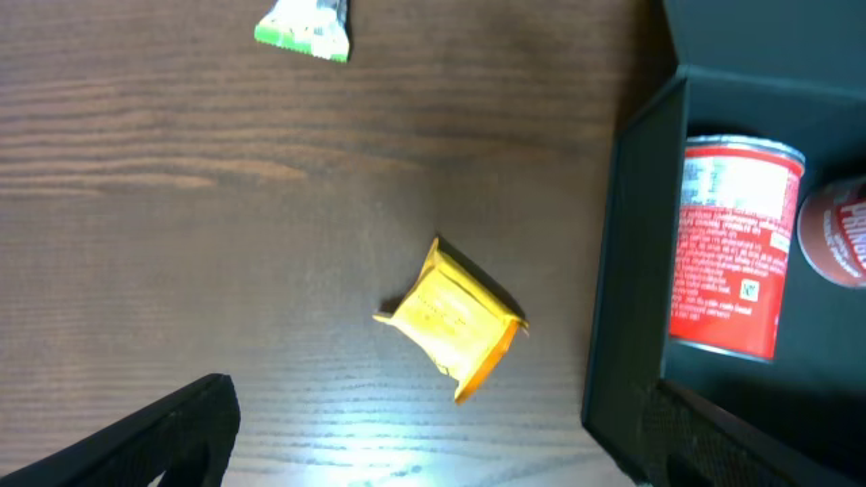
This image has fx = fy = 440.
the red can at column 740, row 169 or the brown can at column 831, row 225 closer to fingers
red can
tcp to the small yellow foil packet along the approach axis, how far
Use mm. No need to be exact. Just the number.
130
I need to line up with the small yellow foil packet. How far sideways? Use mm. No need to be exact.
right by 10
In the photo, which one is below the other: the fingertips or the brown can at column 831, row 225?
the fingertips
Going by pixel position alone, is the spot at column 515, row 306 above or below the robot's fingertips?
above
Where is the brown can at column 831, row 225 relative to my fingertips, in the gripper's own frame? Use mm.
right by 218, down by 24 and forward by 150
